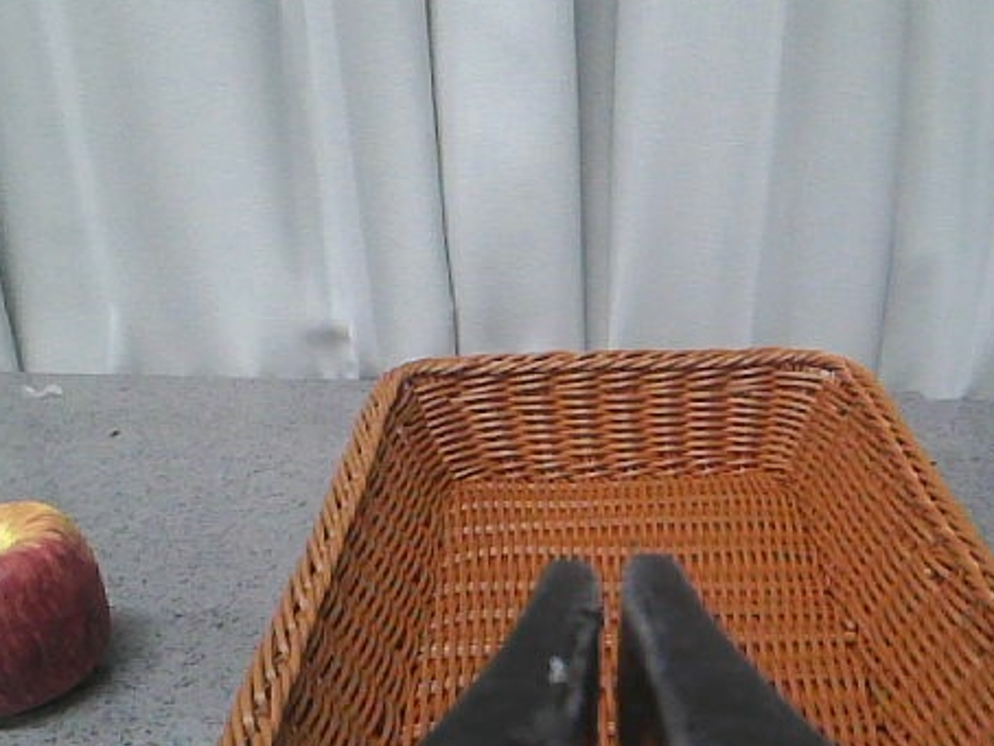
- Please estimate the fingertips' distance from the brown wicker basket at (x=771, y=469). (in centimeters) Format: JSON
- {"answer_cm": 43.4}
